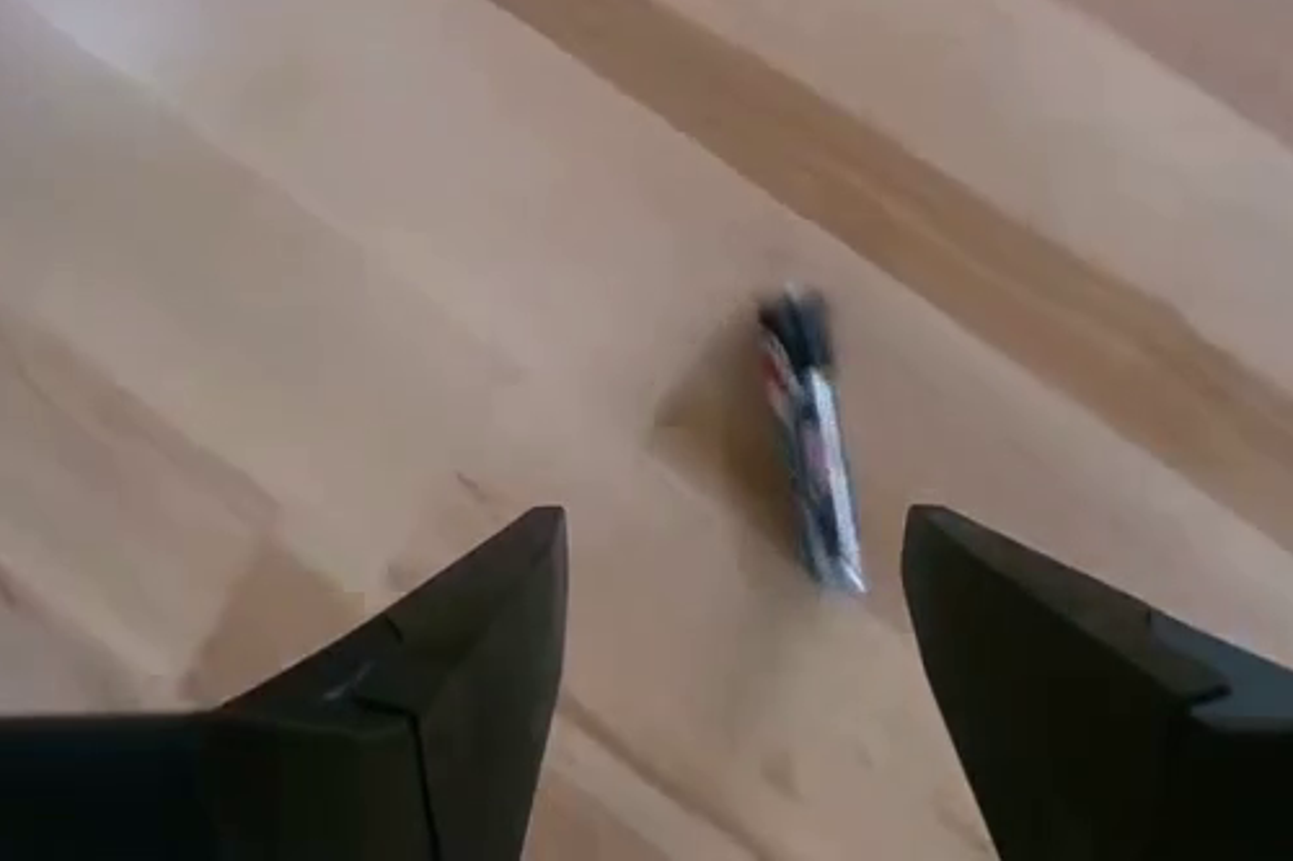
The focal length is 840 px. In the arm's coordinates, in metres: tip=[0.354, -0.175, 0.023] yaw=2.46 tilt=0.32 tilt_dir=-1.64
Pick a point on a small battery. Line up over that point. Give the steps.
Small battery: at (810, 458)
Where the gripper would land: (769, 491)
Error right in the image ≈ 0.006 m
Error up in the image ≈ 0.006 m
Image right, in the arm's axes = (cos(yaw), sin(yaw)) = (cos(2.46), sin(2.46)) = (-0.777, 0.630)
Image up, in the arm's axes = (-sin(yaw), cos(yaw)) = (-0.630, -0.777)
Move = error right · image right + error up · image up = 0.006 · (-0.777, 0.630) + 0.006 · (-0.630, -0.777) = (-0.008, -0.001) m
Target = tip + move = (0.354, -0.175) + (-0.008, -0.001) = (0.346, -0.176) m
Length of the move = √((-0.008)² + (-0.001)²) = 0.008 m
Lined up before moving (within 0.02 m)? 0.008 < 0.02, so yes
